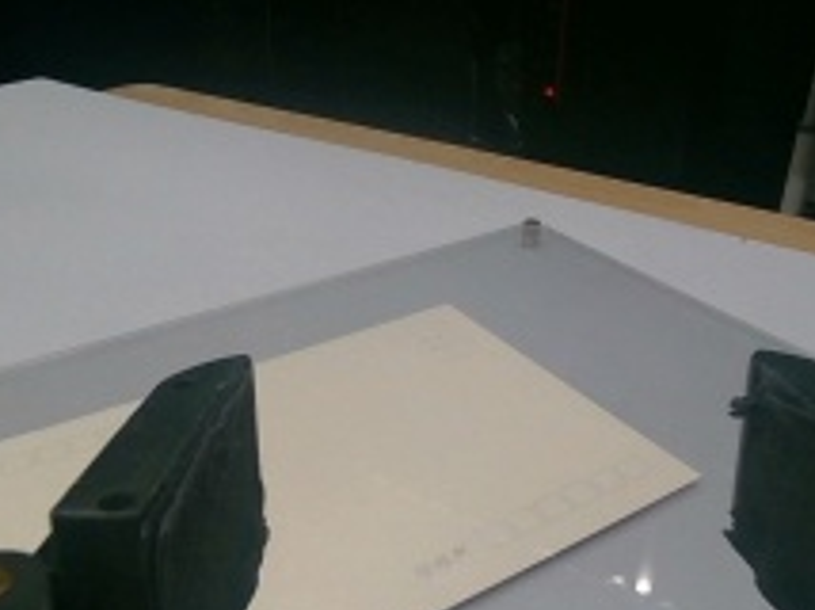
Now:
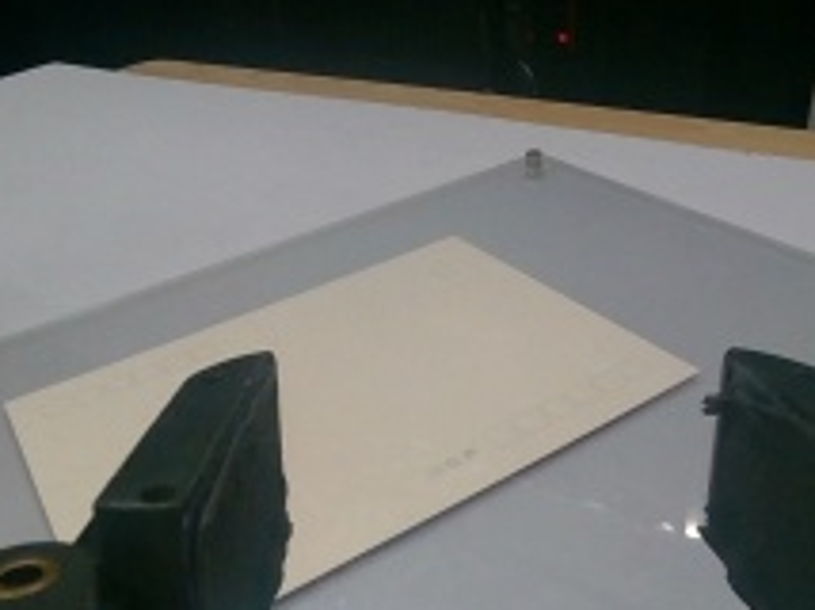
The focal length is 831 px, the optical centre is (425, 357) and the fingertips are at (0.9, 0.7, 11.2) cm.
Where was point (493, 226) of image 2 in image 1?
[487, 297]
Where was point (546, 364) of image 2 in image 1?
[542, 455]
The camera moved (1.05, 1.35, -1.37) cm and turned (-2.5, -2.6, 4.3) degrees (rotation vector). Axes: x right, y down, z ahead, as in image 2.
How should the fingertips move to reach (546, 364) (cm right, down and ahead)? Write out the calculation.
In image 1: (542, 455)
Lens distortion: small
Corrected for the turn = (542, 455) rotated by (2.5, 2.6, -4.3) degrees = (586, 409)
Shift in y = 409 − 364 = 45 px
Pixels from centre = 409 − 357 = 52 px
Depth = (focal length × move down − pixels from centre × move ahead) / shift = (831 × 1.35 − 52 × (-1.37)) / 45 = (1121.85 − (-71.24)) / 45 = 1193.09 / 45 = 26.5 cm
Right of the camera = (x − centre x) × depth / focal length = (546 − 425) × 26.5 / 831 = 3.9 cm
Down from the camera = (y − centre y) × depth / focal length = (364 − 357) × 26.5 / 831 = 0.2 cm
Offset = (right, down, depth) − fingertips = (3.9, 0.2, 26.5) − (0.9, 0.7, 11.2) = (3.0, -0.5, 15.3) cm
Between the fingers? no
